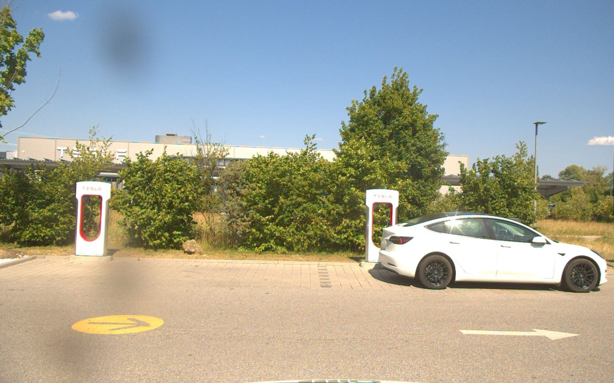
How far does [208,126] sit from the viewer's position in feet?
48.7

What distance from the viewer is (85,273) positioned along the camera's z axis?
34.9ft

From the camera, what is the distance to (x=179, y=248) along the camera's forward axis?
1523 cm

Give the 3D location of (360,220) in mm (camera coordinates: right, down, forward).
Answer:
(1359, 851, 14530)

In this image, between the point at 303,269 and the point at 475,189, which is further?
the point at 475,189

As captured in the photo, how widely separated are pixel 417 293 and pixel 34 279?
7.26 m

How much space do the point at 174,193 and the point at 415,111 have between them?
8.17m

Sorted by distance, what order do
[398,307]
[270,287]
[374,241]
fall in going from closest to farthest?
[398,307] → [270,287] → [374,241]

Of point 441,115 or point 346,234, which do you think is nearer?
point 346,234

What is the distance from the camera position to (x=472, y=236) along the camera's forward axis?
33.1 ft

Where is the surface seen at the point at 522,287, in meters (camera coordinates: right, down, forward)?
(4.26, 1.91, 10.45)

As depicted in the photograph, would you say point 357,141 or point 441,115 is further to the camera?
point 441,115

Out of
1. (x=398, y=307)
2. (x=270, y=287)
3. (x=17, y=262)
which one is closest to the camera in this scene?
(x=398, y=307)

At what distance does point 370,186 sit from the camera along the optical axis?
1515cm

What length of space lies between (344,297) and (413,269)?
218 cm

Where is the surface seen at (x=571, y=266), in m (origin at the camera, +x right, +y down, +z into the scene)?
(5.07, 1.46, 10.09)

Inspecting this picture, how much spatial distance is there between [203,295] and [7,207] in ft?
29.1

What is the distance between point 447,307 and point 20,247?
39.9 ft

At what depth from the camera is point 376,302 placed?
829 centimetres

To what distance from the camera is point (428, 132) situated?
683 inches

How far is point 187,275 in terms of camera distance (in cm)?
1072

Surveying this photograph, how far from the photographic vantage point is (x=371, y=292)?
924 cm

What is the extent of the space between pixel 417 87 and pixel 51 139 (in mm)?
68676
